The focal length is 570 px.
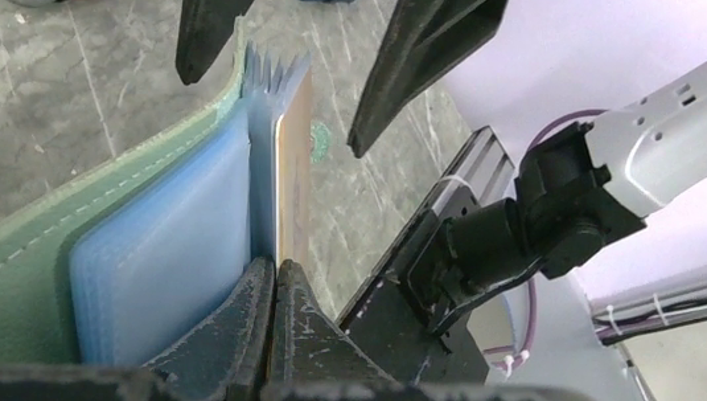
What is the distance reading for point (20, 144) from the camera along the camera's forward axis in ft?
0.755

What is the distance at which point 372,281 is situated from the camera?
40.0 cm

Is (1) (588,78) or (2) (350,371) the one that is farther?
(1) (588,78)

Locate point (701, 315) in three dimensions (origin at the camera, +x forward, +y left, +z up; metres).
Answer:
(0.694, -0.402, -0.134)

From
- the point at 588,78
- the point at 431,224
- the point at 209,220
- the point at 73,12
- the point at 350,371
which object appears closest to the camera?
the point at 350,371

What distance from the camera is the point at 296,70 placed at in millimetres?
147

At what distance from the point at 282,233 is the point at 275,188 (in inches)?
0.51

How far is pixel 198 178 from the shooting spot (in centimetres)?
10.4

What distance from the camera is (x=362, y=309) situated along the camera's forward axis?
377 mm

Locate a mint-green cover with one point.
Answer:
(12, 267)

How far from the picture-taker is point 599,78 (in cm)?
67.7

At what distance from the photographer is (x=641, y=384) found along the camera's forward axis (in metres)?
0.834

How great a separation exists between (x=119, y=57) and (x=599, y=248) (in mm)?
339

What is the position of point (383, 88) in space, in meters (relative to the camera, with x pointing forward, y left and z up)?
(0.180, -0.009, 0.035)

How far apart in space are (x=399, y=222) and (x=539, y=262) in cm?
10.9

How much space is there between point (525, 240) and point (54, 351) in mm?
395

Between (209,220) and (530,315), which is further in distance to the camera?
(530,315)

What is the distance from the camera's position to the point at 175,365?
78 millimetres
